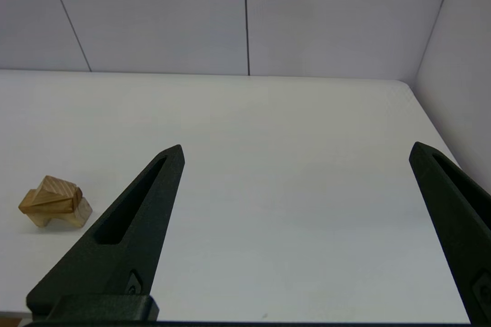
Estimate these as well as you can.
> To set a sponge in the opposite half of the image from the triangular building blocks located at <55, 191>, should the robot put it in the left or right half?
Right.
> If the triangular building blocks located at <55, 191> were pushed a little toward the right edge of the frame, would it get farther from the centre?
No.
